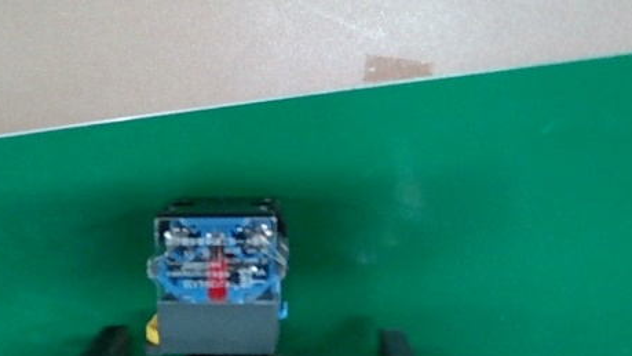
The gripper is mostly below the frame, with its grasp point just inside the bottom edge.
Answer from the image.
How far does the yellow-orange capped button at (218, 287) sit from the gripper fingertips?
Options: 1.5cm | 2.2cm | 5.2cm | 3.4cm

3.4cm

